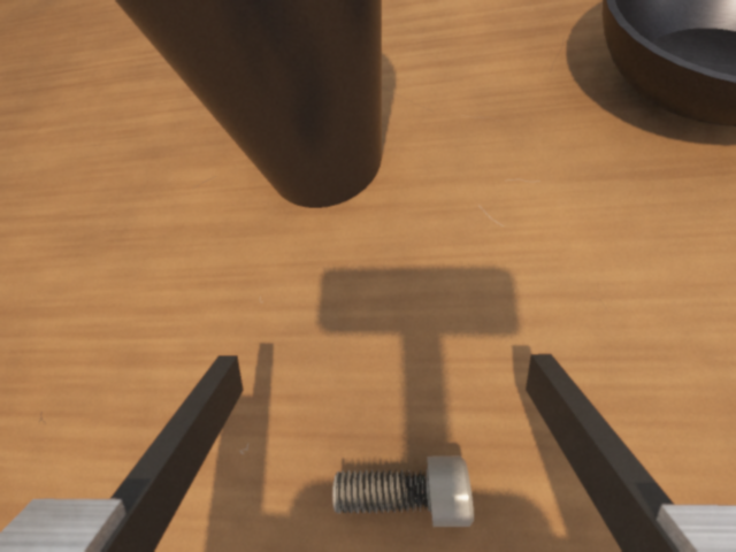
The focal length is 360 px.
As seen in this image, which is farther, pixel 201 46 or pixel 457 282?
pixel 457 282

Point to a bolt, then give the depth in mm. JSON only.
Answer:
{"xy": [408, 490], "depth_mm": 108}

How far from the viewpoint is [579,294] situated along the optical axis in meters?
0.14

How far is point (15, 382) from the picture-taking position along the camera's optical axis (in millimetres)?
160

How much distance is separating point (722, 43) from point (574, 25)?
0.224 ft

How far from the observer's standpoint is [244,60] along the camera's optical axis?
98mm

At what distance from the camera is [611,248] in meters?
0.14

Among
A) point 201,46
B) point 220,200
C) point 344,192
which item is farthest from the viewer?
point 220,200

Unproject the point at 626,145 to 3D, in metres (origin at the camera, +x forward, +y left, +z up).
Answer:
(0.163, -0.117, 0.059)

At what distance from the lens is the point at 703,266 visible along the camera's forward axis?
13.5cm

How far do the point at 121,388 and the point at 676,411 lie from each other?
8.16 inches

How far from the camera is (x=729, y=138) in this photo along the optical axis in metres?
0.16

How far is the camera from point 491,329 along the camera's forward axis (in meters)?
0.14

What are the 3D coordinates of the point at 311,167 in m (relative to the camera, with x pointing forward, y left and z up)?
(0.144, 0.023, 0.044)

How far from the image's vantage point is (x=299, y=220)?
0.17 meters

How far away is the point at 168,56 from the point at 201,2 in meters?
0.03

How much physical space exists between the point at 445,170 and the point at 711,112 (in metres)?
0.10

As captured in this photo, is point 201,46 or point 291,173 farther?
point 291,173

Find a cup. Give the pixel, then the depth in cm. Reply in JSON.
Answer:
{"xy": [283, 84], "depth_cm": 10.7}
